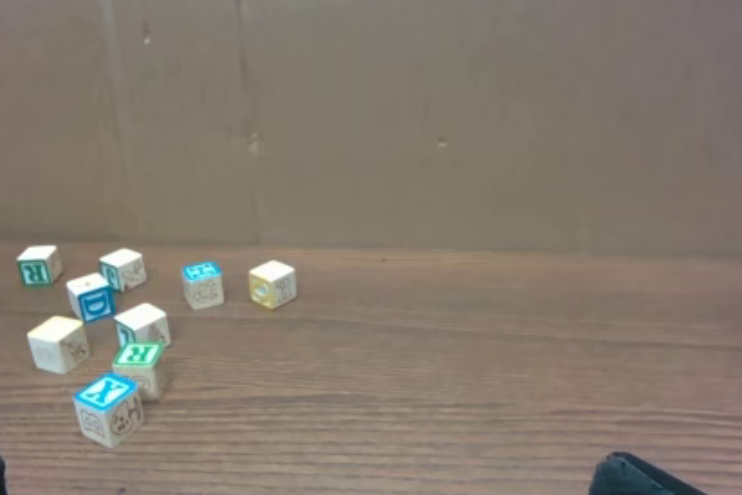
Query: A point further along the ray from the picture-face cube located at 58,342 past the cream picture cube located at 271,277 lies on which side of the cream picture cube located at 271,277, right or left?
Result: right
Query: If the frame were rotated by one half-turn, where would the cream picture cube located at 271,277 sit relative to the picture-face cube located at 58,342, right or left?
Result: left
